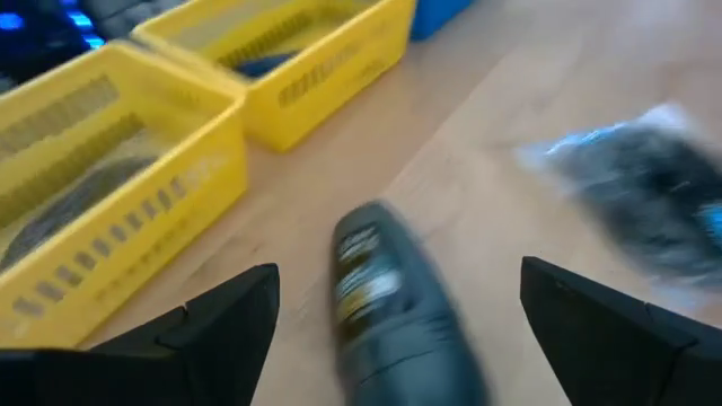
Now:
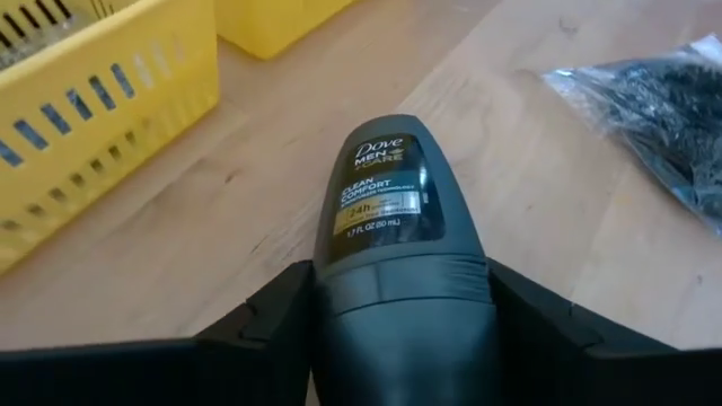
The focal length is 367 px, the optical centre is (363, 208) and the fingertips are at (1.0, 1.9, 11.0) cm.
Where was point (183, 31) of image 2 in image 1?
[219, 147]
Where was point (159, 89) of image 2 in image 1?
[203, 188]
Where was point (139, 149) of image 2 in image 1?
[188, 232]
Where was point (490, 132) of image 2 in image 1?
[466, 203]
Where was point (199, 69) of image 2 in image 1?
[231, 170]
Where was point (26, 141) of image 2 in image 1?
[115, 238]
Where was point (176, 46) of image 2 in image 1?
[215, 158]
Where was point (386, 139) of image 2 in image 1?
[365, 229]
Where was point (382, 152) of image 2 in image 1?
[363, 243]
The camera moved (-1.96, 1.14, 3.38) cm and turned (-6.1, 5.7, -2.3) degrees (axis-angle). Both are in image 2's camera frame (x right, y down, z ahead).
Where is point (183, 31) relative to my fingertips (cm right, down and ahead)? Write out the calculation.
Match in image 1: (219, 147)
Lens distortion: small
Corrected for the turn = (219, 147) rotated by (6.1, -5.7, 2.3) degrees = (174, 95)
Disparity in y = 95 - 31 = 64 px
Pixels from centre = 95 - 208 = -113 px
Depth = (focal length × move down - pixels from centre × move ahead) / disparity = (367 × 1.14 - (-113) × 3.38) / 64 = (418.38 - (-381.94)) / 64 = 800.32 / 64 = 12.5 cm
Right of the camera = (x - centre x) × depth / focal length = (183 - 363) × 12.5 / 367 = -6.1 cm
Down from the camera = (y - centre y) × depth / focal length = (31 - 208) × 12.5 / 367 = -6.0 cm
From the fingertips = (right, down, depth) - fingertips = (-6.1, -6.0, 12.5) - (1.0, 1.9, 11.0) = (-7.1, -7.9, 1.5) cm
Between the fingers? no
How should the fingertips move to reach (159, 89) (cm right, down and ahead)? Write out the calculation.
Match in image 1: (203, 188)
Lens distortion: small
Corrected for the turn = (203, 188) rotated by (6.1, -5.7, 2.3) degrees = (157, 139)
Disparity in y = 139 - 89 = 50 px
Pixels from centre = 139 - 208 = -69 px
Depth = (focal length × move down - pixels from centre × move ahead) / disparity = (367 × 1.14 - (-69) × 3.38) / 50 = (418.38 - (-233.22)) / 50 = 651.6 / 50 = 13.0 cm
Right of the camera = (x - centre x) × depth / focal length = (159 - 363) × 13.0 / 367 = -7.2 cm
Down from the camera = (y - centre y) × depth / focal length = (89 - 208) × 13.0 / 367 = -4.2 cm
From the fingertips = (right, down, depth) - fingertips = (-7.2, -4.2, 13.0) - (1.0, 1.9, 11.0) = (-8.2, -6.1, 2.0) cm
Between the fingers? no
